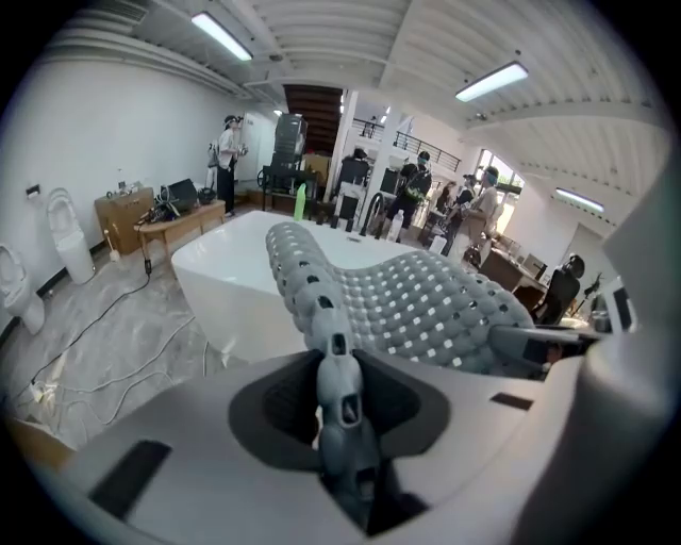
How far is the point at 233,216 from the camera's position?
2379 millimetres

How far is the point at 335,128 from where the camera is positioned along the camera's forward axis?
2963 mm

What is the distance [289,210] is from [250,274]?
2746mm

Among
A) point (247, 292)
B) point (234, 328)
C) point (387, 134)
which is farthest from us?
point (387, 134)

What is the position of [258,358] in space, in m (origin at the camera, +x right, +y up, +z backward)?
(-0.396, -0.424, -0.681)

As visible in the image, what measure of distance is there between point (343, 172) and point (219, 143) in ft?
7.07

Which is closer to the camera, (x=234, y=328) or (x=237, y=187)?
(x=234, y=328)

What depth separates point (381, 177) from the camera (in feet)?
8.82

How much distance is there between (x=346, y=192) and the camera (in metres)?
2.48

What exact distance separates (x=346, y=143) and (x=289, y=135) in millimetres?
1530

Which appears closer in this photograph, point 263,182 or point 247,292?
point 247,292

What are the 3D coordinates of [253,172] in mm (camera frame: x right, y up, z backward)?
(-2586, 3000, -4088)

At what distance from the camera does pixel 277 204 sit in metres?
2.83

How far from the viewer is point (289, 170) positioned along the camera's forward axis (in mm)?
2361

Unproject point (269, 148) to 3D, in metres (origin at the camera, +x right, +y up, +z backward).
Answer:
(-2.057, 3.665, -3.860)

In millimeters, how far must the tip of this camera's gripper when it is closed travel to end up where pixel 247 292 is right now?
447

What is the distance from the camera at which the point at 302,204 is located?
93.6cm

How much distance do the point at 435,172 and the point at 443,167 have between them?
448 millimetres

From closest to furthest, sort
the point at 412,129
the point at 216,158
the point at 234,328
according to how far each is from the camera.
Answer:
the point at 234,328, the point at 216,158, the point at 412,129

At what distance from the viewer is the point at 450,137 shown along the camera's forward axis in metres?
4.92

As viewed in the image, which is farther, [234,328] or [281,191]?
[281,191]

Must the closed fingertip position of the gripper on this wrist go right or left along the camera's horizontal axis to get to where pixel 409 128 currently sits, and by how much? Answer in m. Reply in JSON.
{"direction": "right", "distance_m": 3.034}

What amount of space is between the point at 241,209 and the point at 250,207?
0.738 ft

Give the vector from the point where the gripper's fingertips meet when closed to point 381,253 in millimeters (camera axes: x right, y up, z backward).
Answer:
(214, 147, -711)

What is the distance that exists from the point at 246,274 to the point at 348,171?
3.08 m

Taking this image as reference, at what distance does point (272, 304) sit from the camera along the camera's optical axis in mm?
470

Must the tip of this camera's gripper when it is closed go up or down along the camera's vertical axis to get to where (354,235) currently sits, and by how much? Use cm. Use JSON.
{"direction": "up", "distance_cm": 27.6}
